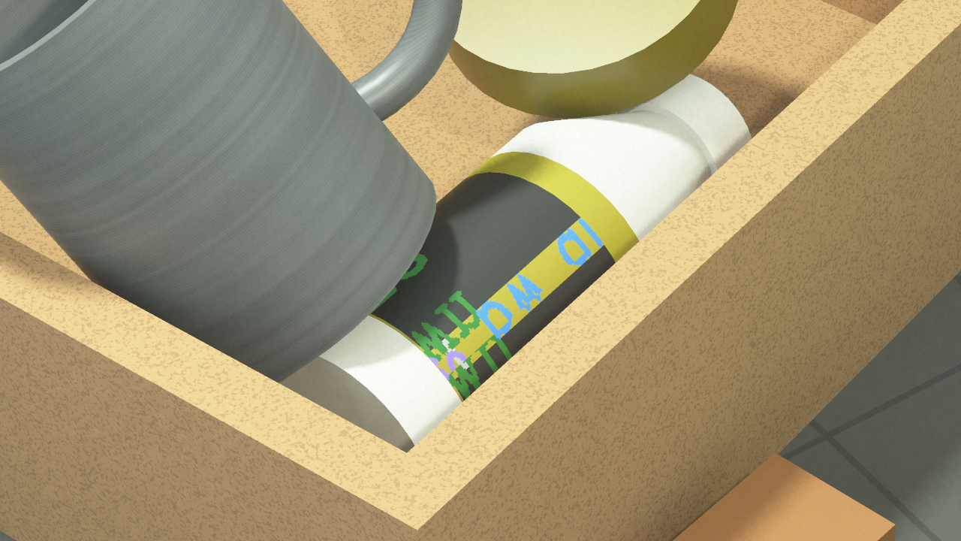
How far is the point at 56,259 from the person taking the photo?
2.628ft

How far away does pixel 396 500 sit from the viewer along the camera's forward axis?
2.101 ft

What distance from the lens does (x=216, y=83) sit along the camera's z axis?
67.1 cm

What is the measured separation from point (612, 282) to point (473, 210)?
58mm

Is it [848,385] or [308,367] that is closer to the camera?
[308,367]

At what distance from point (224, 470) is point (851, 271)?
0.152 metres

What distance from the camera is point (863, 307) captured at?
0.754 meters

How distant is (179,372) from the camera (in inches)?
26.29

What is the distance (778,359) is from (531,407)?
91 millimetres

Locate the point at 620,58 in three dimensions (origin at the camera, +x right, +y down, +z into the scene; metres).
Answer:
(0.030, -0.045, 0.748)

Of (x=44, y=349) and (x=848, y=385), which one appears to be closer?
(x=44, y=349)

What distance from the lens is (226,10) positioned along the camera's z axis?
0.674 metres

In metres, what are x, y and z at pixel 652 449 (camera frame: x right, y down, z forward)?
(0.034, 0.036, 0.700)

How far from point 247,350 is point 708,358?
0.302 feet

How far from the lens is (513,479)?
0.657m

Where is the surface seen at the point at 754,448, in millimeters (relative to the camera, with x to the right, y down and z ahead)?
(58, 37, 739)

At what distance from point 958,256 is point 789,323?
73 millimetres

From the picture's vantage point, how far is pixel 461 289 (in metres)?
0.714

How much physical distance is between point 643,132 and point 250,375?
12.9cm

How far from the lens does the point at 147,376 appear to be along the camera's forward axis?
66.7 centimetres
